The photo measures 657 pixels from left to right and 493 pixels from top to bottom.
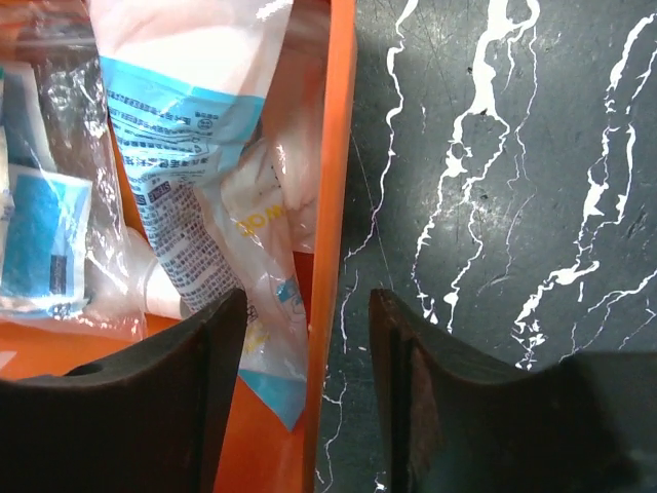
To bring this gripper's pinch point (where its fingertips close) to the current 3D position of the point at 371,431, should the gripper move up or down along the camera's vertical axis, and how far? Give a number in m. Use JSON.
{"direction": "down", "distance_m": 0.099}

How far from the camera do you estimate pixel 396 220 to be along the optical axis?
196 mm

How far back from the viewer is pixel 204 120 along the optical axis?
10.5cm

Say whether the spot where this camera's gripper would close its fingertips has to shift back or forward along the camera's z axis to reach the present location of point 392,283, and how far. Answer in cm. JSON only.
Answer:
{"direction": "forward", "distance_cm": 6.1}

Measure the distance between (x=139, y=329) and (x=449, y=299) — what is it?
0.149 m

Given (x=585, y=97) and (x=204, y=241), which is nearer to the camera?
(x=204, y=241)

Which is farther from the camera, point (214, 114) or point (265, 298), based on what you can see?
point (265, 298)

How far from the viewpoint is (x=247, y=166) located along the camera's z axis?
0.140 metres

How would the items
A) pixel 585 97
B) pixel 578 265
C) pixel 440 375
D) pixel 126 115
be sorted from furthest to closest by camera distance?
pixel 578 265, pixel 585 97, pixel 126 115, pixel 440 375

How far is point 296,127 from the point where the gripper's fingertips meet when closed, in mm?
67

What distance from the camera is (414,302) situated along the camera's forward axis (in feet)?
0.702

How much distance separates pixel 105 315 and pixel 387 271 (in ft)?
0.426

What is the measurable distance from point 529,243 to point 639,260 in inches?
2.08

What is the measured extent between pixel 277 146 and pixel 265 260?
0.047 metres

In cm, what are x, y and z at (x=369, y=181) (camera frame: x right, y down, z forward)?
(1.9, -3.2, 19.0)

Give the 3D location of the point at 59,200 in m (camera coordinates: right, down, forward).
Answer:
(-0.097, -0.018, 0.143)

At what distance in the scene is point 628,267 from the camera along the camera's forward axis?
0.194m

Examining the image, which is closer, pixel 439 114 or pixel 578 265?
pixel 439 114

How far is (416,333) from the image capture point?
9.7 cm

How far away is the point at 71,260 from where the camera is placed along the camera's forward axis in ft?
0.491

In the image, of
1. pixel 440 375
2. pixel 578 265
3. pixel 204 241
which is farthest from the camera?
pixel 578 265

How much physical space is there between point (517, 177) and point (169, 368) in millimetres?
166

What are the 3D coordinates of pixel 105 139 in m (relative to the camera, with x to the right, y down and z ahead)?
(-0.082, -0.040, 0.146)

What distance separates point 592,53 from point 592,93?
0.015 meters

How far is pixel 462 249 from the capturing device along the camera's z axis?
7.82 inches

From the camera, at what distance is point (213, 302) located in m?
0.124

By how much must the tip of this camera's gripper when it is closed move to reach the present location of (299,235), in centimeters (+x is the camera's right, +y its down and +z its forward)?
(-0.5, -2.3, 2.6)
